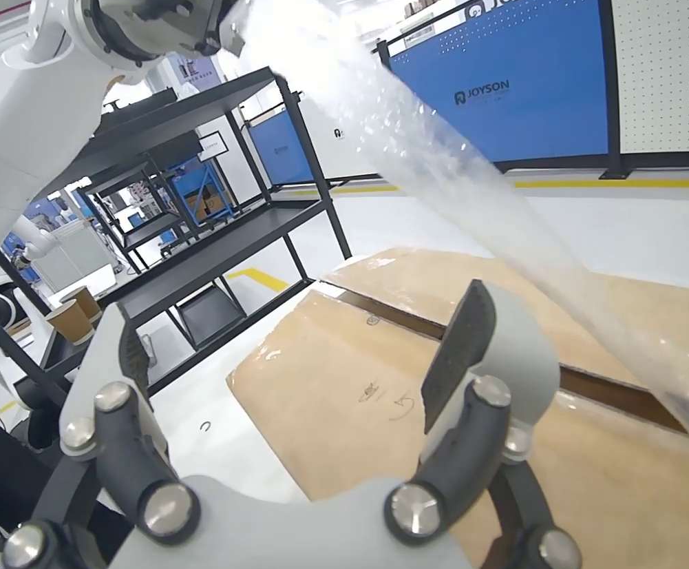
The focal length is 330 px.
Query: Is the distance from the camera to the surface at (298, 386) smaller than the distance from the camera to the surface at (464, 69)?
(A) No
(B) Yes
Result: (B)
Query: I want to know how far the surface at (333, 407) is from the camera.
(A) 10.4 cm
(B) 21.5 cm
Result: (B)
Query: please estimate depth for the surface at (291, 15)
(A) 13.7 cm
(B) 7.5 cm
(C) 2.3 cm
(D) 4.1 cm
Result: (A)
